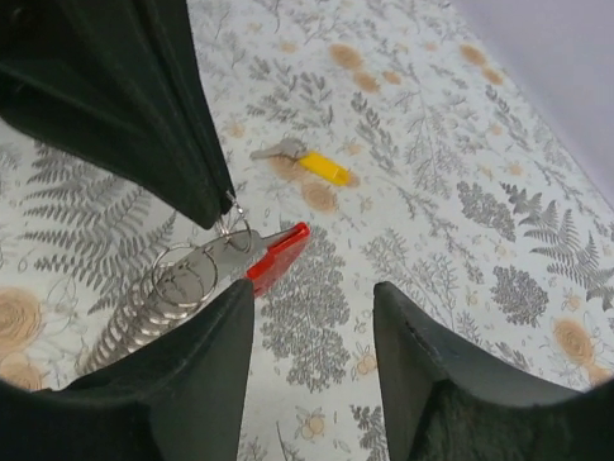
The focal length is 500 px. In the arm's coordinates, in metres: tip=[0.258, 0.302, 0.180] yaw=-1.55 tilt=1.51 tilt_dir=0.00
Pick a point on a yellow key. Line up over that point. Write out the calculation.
Yellow key: pixel (317, 164)
Going straight down, the gripper lands at: (213, 433)
Offset right in the picture ~ 0.060 m
Offset up in the picture ~ 0.223 m
Picture right, in the arm's axes = (cos(yaw), sin(yaw)) = (cos(-1.55), sin(-1.55)) = (0.021, -1.000)
Picture up, in the arm's axes = (-sin(yaw), cos(yaw)) = (1.000, 0.021)
Move = offset right * picture right + offset up * picture up = 0.060 * (0.021, -1.000) + 0.223 * (1.000, 0.021) = (0.224, -0.055) m
New position = tip + move = (0.258, 0.302) + (0.224, -0.055) = (0.482, 0.247) m
Length of the move = sqrt(0.224**2 + (-0.055)**2) = 0.231 m
Lined up before the move (within 0.02 m)? 0.231 >= 0.02, so no
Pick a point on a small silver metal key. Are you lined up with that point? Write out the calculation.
Small silver metal key: pixel (291, 147)
Going straight down, the gripper lands at: (213, 433)
Offset right in the picture ~ 0.037 m
Offset up in the picture ~ 0.235 m
Picture right, in the arm's axes = (cos(yaw), sin(yaw)) = (cos(-1.55), sin(-1.55)) = (0.021, -1.000)
Picture up, in the arm's axes = (-sin(yaw), cos(yaw)) = (1.000, 0.021)
Move = offset right * picture right + offset up * picture up = 0.037 * (0.021, -1.000) + 0.235 * (1.000, 0.021) = (0.236, -0.032) m
New position = tip + move = (0.258, 0.302) + (0.236, -0.032) = (0.494, 0.270) m
Length of the move = sqrt(0.236**2 + (-0.032)**2) = 0.238 m
Lined up (within 0.02 m)? 0.238 >= 0.02, so no
